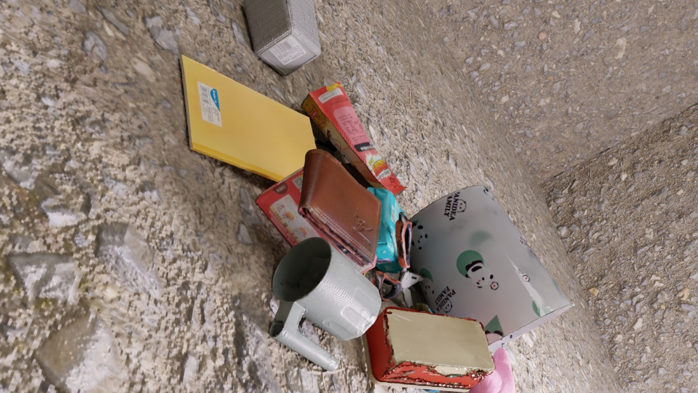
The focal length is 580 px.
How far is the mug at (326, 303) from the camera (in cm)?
65.9
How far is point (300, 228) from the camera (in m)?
0.710
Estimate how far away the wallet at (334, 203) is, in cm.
67.9
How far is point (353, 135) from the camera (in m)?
0.908
